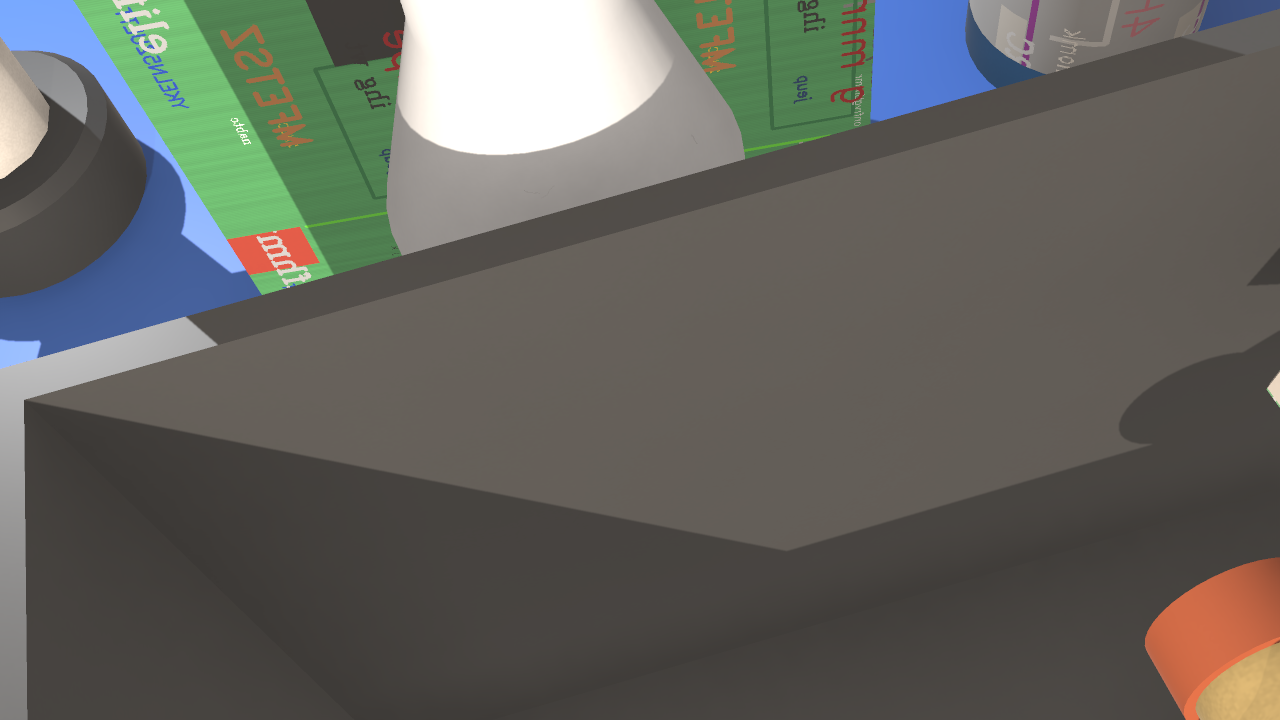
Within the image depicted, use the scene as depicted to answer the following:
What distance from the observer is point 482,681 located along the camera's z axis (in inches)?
11.53

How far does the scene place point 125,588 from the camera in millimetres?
187

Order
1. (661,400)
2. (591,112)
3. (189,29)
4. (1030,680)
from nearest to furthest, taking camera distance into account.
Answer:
(591,112) < (661,400) < (189,29) < (1030,680)

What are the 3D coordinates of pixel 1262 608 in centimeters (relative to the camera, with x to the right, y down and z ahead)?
(9.7, 3.9, 20.9)

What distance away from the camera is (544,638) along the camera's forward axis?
28.2 cm

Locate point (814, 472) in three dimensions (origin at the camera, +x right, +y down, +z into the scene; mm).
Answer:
(32, 21, 249)

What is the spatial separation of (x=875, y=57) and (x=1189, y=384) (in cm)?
18.3

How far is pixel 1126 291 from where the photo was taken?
0.729 feet

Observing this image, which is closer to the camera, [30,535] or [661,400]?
[30,535]

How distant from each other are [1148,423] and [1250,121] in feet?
0.304

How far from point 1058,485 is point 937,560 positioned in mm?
34

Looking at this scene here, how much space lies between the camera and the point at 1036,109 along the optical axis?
6.97 inches

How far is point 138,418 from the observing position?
0.596ft

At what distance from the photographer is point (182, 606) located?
0.208m

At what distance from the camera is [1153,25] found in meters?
0.360

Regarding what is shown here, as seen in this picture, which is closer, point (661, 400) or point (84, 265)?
point (661, 400)

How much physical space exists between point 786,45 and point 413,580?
13.9 cm

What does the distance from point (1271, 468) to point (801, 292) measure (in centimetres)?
16.8

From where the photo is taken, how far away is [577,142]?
0.188 meters

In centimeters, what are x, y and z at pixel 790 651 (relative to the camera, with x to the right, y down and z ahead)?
(3.5, 6.8, 31.5)

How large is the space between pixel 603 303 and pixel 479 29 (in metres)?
0.040

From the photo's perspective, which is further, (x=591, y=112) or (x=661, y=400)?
(x=661, y=400)

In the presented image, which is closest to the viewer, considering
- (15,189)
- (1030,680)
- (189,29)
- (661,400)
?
(661,400)
